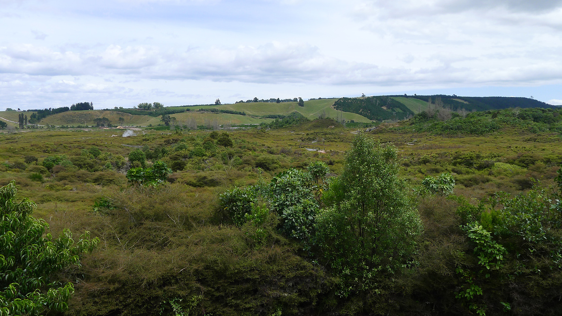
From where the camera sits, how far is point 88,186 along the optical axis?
84.8ft

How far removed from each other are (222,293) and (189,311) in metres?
1.17

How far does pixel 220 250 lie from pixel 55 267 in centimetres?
491

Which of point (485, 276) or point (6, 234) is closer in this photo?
point (6, 234)

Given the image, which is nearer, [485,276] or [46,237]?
[46,237]

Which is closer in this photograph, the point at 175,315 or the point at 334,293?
the point at 175,315

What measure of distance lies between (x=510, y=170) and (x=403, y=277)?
28.7 metres

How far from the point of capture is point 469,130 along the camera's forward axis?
251 ft

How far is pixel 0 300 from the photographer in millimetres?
5836

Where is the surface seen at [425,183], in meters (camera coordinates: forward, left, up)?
(18.47, -8.53, -1.49)

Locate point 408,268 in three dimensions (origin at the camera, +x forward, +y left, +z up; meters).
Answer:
(11.85, -4.83, -4.19)

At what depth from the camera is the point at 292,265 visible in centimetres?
1145

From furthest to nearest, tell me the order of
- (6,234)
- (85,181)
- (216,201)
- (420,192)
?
(85,181), (420,192), (216,201), (6,234)

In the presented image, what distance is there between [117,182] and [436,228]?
81.0ft

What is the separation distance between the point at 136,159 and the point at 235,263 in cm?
3103

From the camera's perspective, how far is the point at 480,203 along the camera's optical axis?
1277 cm

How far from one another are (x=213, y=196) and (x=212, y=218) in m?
1.46

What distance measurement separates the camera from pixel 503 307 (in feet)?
33.3

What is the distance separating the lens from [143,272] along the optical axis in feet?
32.2

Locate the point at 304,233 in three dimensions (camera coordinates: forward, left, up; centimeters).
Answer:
(1272, -94, -307)

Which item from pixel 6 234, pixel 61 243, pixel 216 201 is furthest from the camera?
pixel 216 201

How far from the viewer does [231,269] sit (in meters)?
10.8

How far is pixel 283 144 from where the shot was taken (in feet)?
223
